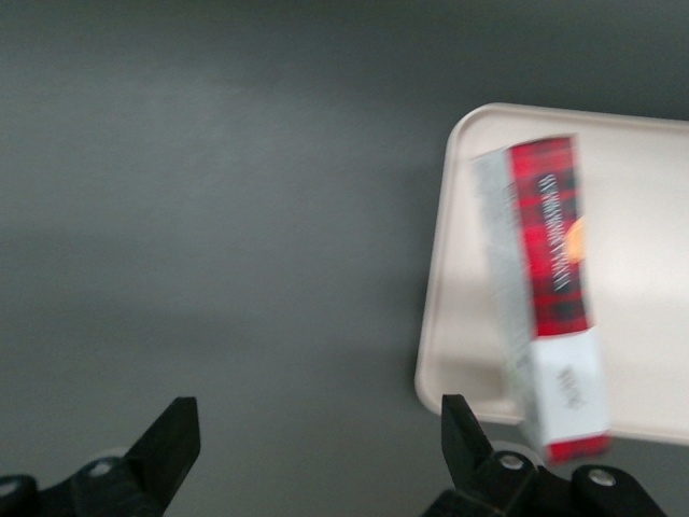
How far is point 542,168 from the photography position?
0.26 metres

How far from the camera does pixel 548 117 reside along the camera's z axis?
0.34 meters

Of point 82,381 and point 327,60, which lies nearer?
point 327,60

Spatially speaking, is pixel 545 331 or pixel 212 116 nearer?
pixel 545 331

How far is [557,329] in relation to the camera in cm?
26.5

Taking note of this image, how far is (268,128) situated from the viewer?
13.94 inches

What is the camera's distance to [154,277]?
379 millimetres

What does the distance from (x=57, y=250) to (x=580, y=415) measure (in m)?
0.45

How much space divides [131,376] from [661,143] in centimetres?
50.6

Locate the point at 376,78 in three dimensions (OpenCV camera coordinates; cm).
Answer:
(2.4, -15.3, 34.3)

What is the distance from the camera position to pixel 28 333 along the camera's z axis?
394 millimetres

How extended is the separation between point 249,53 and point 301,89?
0.174 feet

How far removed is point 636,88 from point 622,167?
0.06 meters

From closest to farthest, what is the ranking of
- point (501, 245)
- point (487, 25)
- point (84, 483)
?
point (84, 483) < point (501, 245) < point (487, 25)

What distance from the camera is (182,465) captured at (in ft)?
0.44

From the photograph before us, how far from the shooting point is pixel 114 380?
397mm

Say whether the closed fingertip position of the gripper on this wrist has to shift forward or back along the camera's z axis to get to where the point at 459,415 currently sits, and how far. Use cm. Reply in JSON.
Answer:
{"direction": "back", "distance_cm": 3.6}

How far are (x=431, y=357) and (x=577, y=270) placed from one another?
15.4 cm

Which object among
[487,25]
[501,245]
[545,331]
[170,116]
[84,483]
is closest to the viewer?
[84,483]

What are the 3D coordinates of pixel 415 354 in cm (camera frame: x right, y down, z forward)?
(6.1, 8.2, 37.7)

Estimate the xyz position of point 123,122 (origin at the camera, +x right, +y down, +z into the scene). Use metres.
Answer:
(-0.194, -0.123, 0.360)

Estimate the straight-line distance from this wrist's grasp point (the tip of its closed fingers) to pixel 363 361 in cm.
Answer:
22.3

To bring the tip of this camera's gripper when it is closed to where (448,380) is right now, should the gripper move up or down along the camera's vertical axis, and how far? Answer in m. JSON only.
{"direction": "down", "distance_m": 0.052}

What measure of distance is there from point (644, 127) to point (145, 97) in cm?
41.3

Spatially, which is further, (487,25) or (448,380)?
(448,380)

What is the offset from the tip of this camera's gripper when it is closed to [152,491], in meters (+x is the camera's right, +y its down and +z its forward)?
(-0.042, 0.010, -0.049)

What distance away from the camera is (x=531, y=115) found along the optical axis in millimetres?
337
